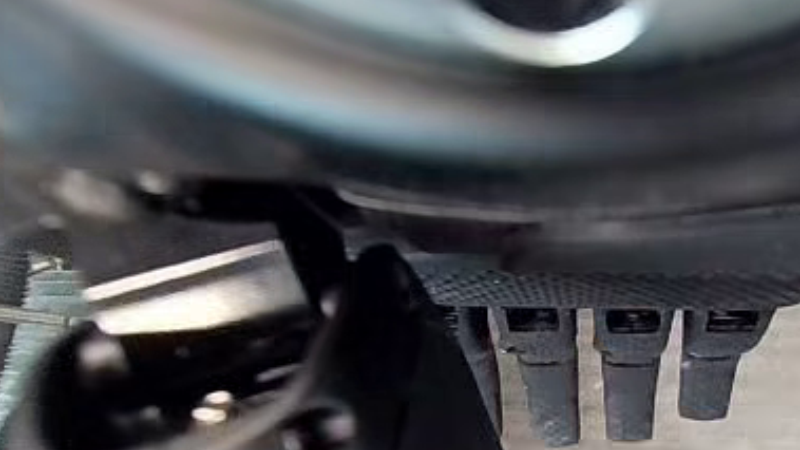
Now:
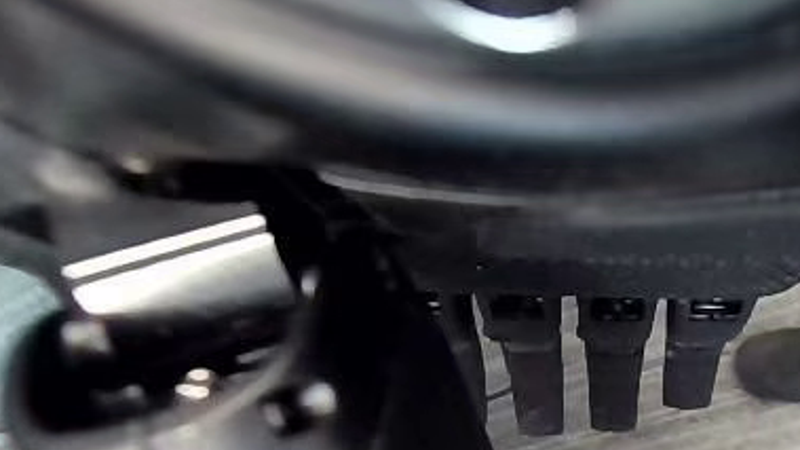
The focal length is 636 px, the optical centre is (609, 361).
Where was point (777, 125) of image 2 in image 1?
on the gripper
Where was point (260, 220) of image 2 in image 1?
moved
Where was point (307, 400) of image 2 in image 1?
moved
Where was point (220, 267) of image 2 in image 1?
moved
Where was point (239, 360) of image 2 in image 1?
on the gripper
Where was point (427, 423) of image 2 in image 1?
on the gripper
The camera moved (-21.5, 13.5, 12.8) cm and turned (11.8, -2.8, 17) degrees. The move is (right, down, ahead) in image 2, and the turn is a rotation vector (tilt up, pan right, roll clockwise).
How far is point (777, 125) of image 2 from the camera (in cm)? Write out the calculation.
Same point in image 1: it moves with the camera, so can't triangulate
Estimated depth ≈ 5.2 cm
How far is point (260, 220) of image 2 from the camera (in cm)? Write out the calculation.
Same point in image 1: it moved, so can't triangulate
Estimated depth ≈ 5.3 cm
